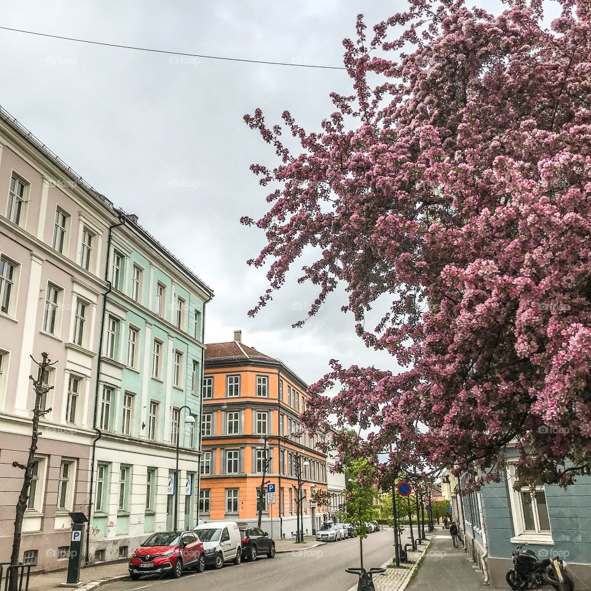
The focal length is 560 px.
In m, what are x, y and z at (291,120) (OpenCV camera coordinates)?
(-0.08, -3.67, 11.80)

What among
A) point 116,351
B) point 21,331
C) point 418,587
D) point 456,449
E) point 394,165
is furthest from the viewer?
point 116,351

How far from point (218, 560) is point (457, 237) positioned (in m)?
20.3

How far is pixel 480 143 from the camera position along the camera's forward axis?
8.59 meters

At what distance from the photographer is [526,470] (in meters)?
7.32

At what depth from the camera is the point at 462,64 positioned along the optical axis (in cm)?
1007

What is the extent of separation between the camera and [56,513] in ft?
68.8

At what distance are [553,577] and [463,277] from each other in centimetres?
1017

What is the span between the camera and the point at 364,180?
9719 millimetres

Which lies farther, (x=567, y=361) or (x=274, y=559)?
(x=274, y=559)

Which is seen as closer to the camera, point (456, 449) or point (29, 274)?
point (456, 449)

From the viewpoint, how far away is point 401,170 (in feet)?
30.6

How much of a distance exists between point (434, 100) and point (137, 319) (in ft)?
72.5

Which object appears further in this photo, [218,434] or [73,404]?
[218,434]

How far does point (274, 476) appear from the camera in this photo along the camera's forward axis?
51062mm

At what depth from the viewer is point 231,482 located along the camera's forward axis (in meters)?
50.2

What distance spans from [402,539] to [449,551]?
51.6ft

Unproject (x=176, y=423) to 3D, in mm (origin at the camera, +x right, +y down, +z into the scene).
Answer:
(-6961, 7501, 32812)

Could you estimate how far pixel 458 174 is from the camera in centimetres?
774

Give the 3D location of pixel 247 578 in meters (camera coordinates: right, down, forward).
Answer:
(-1.61, 9.56, 18.94)

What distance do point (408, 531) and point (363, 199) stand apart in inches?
2395

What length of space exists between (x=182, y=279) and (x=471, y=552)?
21612mm

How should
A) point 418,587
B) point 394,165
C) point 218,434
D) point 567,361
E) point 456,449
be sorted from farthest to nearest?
point 218,434 → point 418,587 → point 394,165 → point 456,449 → point 567,361
